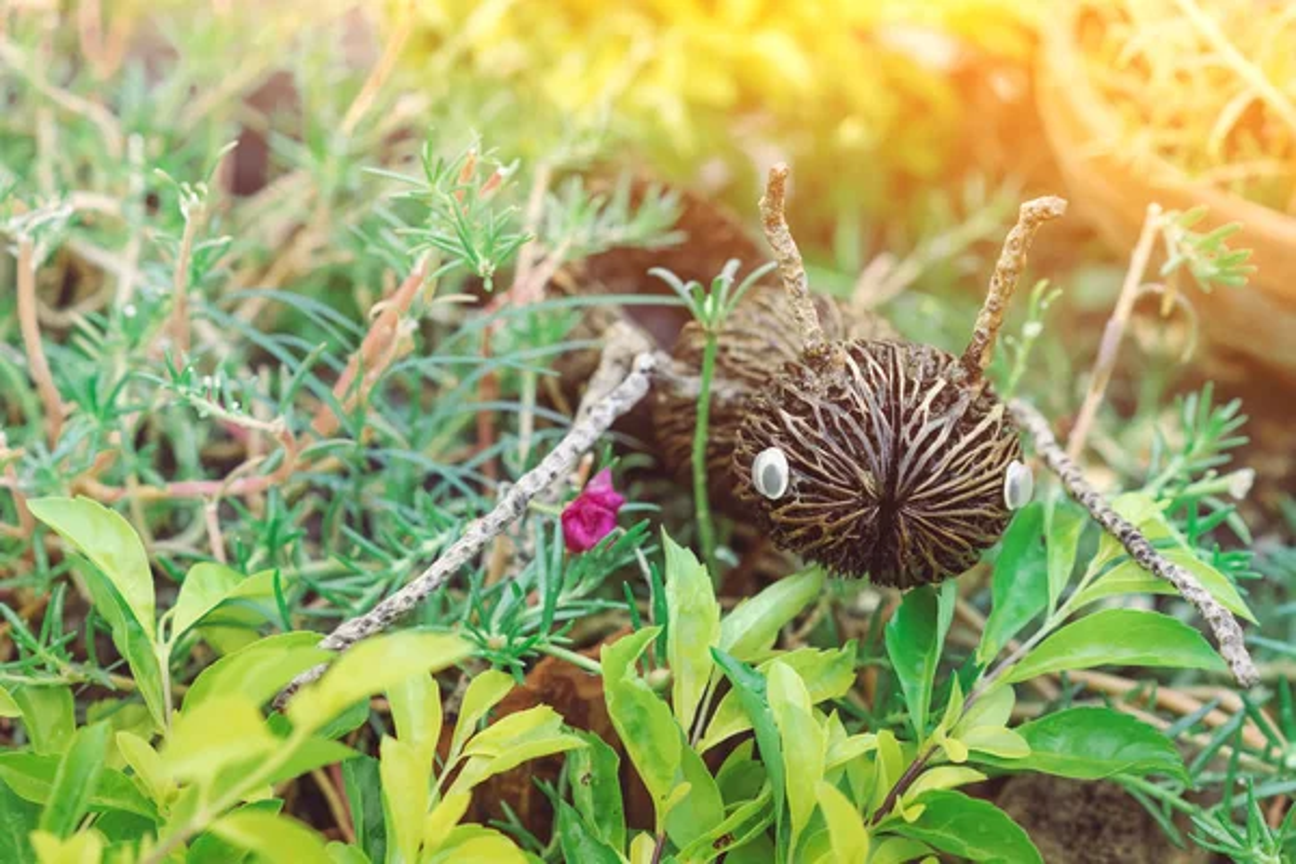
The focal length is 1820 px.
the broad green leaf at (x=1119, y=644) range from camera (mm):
435
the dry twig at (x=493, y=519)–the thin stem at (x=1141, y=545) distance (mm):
161
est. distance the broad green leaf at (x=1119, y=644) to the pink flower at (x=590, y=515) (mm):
136
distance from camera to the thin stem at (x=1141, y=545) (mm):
451
